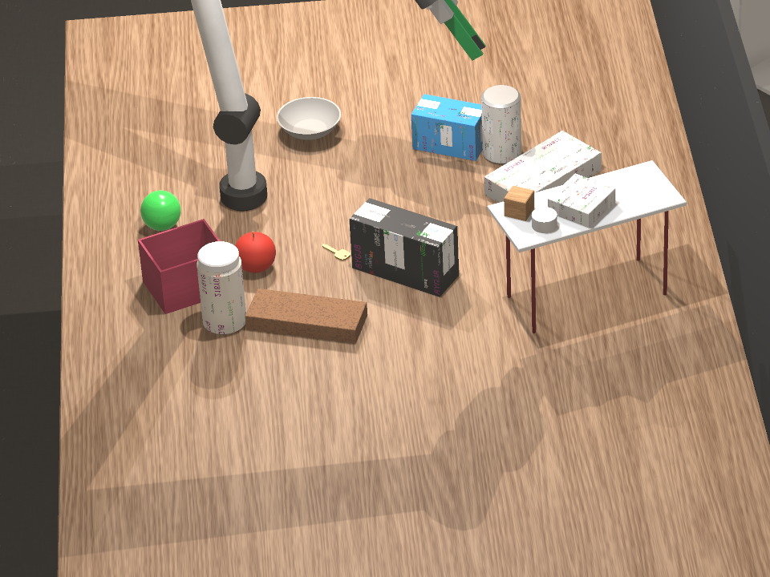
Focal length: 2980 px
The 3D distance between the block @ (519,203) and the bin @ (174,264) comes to 61 cm.
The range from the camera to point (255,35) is 537 cm.
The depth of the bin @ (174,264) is 482 cm.
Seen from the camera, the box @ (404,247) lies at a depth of 473 cm.
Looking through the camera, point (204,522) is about 436 cm away.
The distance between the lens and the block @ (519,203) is 458 cm.
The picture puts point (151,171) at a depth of 505 cm.
